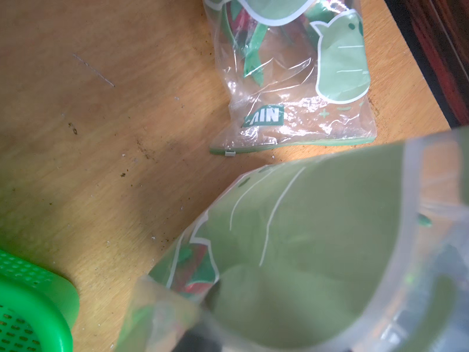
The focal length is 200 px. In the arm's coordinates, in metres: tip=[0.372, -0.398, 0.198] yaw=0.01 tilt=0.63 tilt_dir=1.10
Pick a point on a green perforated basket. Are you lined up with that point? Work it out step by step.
Green perforated basket: pixel (38, 319)
Going straight down, the gripper lands at: (214, 228)
Gap right in the picture ~ -0.129 m
Gap up in the picture ~ -0.037 m
Picture right, in the arm's axes = (cos(yaw), sin(yaw)) = (cos(0.01), sin(0.01)) = (1.000, 0.010)
Picture up, in the arm's axes = (-sin(yaw), cos(yaw)) = (-0.010, 1.000)
Move = gap right * picture right + gap up * picture up = -0.129 * (1.000, 0.010) + (-0.037) * (-0.010, 1.000) = (-0.129, -0.038) m
Target = tip + move = (0.372, -0.398) + (-0.129, -0.038) = (0.243, -0.436) m
Length of the move = sqrt((-0.129)**2 + (-0.038)**2) = 0.134 m
Lined up (within 0.02 m)? 0.134 >= 0.02, so no
